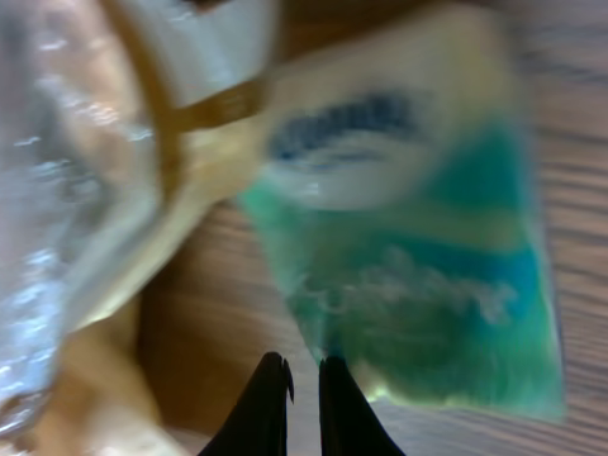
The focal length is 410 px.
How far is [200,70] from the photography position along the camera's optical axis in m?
0.067

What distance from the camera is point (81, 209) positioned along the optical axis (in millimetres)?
67

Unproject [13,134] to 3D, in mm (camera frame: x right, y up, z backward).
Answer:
(-45, 14, -64)

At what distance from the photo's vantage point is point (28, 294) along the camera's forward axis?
62mm

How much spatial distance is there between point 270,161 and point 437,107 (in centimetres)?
4.1

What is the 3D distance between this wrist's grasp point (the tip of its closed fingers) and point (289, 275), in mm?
32

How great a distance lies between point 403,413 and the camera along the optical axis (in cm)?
12.7

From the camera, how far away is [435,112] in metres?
0.089

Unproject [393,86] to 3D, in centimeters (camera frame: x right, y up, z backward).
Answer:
(2.0, 3.1, -8.9)

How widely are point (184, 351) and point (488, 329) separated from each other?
0.099 m

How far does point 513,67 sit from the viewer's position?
81 millimetres

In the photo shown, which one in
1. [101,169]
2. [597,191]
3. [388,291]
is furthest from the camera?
[388,291]

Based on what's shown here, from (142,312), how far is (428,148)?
0.108m

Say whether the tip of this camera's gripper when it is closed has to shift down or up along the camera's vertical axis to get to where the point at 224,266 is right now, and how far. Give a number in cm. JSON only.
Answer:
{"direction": "up", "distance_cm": 2.3}

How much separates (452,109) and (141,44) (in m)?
0.062

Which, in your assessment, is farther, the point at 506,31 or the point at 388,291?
the point at 388,291

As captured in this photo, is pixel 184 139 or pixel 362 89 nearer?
pixel 184 139

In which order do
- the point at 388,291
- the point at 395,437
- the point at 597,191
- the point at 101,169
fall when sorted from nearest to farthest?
the point at 101,169 → the point at 597,191 → the point at 388,291 → the point at 395,437

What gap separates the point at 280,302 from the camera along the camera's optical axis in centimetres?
12.3

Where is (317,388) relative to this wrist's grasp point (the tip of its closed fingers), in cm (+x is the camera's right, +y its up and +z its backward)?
(0.2, -1.8, -3.9)

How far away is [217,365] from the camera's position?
142mm

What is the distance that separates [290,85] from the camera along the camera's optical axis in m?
0.095

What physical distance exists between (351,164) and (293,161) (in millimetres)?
14

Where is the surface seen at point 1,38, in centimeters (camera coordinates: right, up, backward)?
(-4.5, 2.8, -6.1)

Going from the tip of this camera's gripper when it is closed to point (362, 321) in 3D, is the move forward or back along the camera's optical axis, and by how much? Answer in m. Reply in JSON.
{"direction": "forward", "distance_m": 0.021}

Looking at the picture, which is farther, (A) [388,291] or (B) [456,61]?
(A) [388,291]
